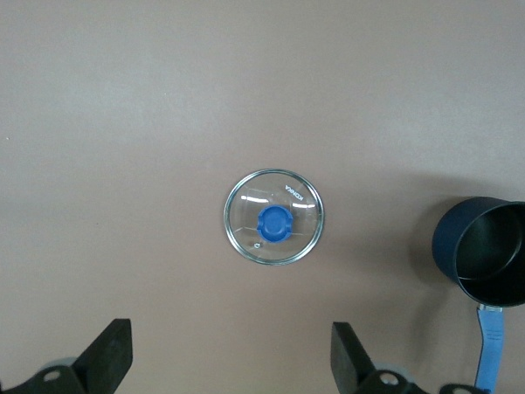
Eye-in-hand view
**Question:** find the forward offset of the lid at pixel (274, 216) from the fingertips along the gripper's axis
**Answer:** 14.7 in

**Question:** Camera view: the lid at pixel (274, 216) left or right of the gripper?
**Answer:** right

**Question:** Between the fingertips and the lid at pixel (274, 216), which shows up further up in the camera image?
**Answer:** the lid at pixel (274, 216)

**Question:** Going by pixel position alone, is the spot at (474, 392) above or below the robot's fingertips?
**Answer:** below

